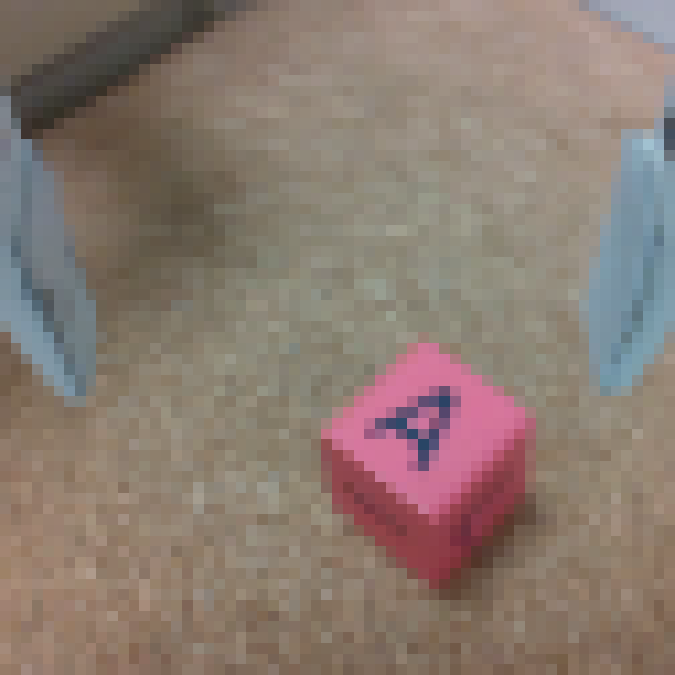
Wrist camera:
**Question:** Compute the depth of point (358, 669) in camera coordinates. Round it. Answer in a sentence.
**Answer:** Point (358, 669) sits about 10 inches away.

**Question:** Need to know the nearer one: point (112, 48) or point (519, 476). Answer in a sentence.
**Answer:** It's point (519, 476).

**Question:** Camera-to-point (369, 80) range? Round it. Tell me briefly.
**Answer:** Looks like 15 inches.

**Question:** What's the depth of point (423, 380) in this frame? Round it. Tell me briefly.
**Answer:** Roughly 10 inches.

**Question:** Compared with point (476, 241), is point (637, 562) farther from the camera? (Y/N)
**Answer:** N.

**Question:** Could you tell me how far apart point (423, 380) and point (476, 241) really are? Round it. Tell me briefly.
**Answer:** Somewhere around 3 inches.

